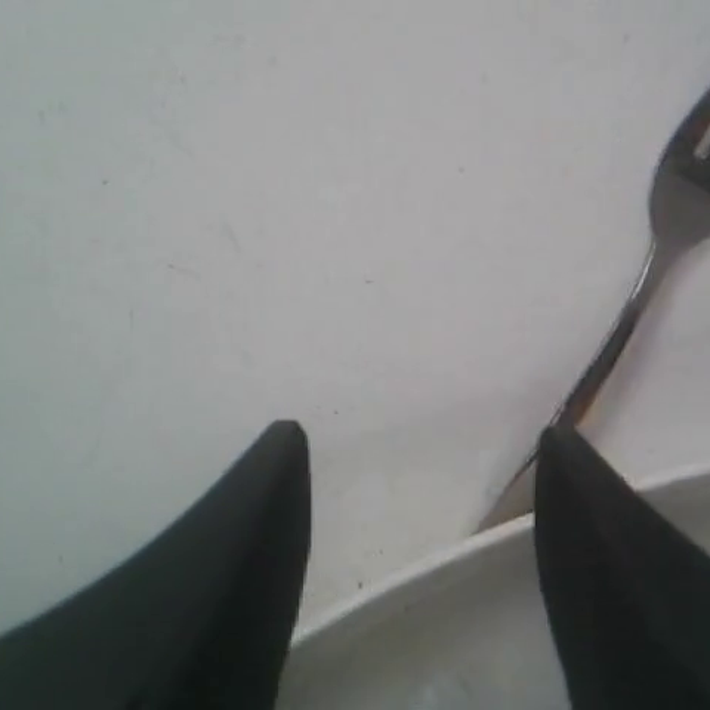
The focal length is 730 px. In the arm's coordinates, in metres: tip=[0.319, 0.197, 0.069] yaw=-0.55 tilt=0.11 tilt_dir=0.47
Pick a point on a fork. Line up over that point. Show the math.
Fork: pixel (645, 281)
Going straight down, the gripper lands at: (411, 390)
Error right in the image: about 0.055 m
Error up in the image: about 0.028 m
Image right, in the arm's axes = (cos(yaw), sin(yaw)) = (cos(-0.55), sin(-0.55)) = (0.853, -0.523)
Image up, in the arm's axes = (-sin(yaw), cos(yaw)) = (0.523, 0.853)
Move = error right * image right + error up * image up = 0.055 * (0.853, -0.523) + 0.028 * (0.523, 0.853) = (0.062, -0.005) m
Goal = tip + move = (0.319, 0.197) + (0.062, -0.005) = (0.381, 0.192) m
Distance to move = sqrt(0.062^2 + (-0.005)^2) = 0.062 m
Lined up already (within 0.02 m)? 0.062 >= 0.02, so no
